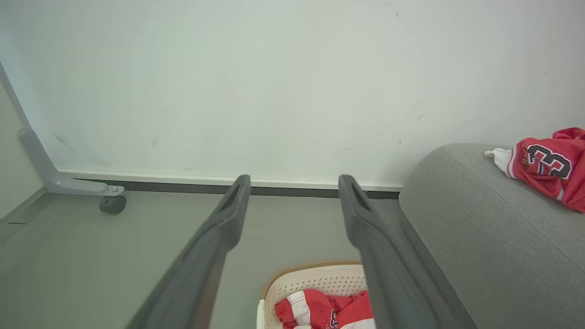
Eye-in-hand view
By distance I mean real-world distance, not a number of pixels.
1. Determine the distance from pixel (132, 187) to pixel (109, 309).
14.7 inches
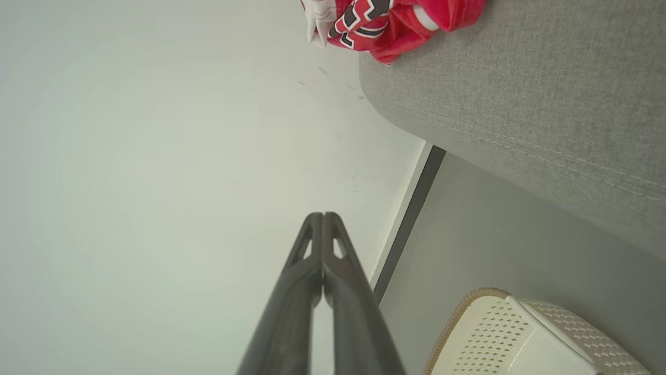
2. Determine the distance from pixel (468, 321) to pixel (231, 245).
21.2 inches
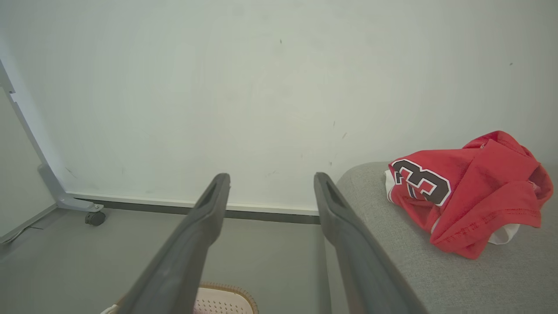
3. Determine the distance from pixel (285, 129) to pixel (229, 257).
17.2 inches
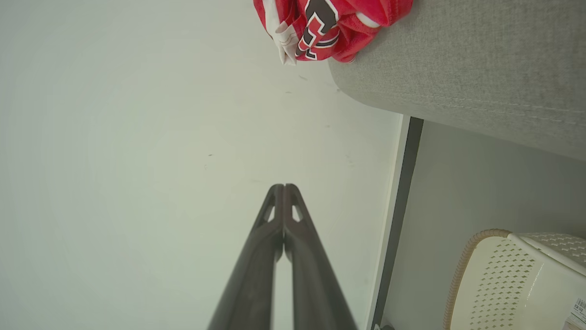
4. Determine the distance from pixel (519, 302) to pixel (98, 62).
38.6 inches
